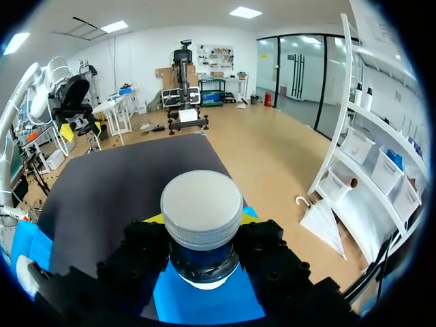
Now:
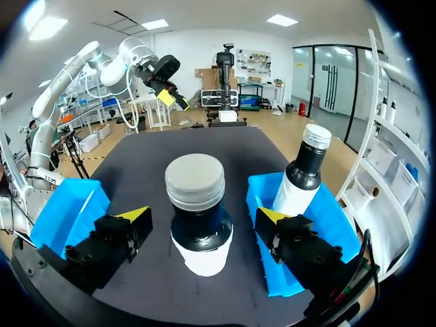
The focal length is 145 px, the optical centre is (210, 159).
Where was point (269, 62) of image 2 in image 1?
[232, 55]
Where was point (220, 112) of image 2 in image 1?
[180, 111]
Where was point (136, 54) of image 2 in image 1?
[53, 79]
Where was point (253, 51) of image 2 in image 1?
[215, 46]
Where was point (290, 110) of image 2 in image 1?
[255, 101]
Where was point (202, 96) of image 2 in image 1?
[163, 96]
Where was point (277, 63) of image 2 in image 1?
[240, 56]
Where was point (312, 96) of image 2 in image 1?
[278, 86]
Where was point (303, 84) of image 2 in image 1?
[268, 75]
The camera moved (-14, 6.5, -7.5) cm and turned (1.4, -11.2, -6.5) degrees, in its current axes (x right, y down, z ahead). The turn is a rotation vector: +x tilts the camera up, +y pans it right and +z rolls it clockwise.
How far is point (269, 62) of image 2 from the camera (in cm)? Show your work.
Same point in image 1: (232, 55)
Lens distortion: too large to triangulate
Estimated depth: about 346.5 cm
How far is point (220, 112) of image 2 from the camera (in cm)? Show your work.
Same point in image 1: (180, 111)
Lens distortion: small
With the camera's turn undone = (180, 111) rotated by (-1.4, 11.2, 6.5) degrees = (214, 114)
Disparity in x = 214 - 220 = -6 px, too small to triangulate
Estimated depth: about 245.5 cm
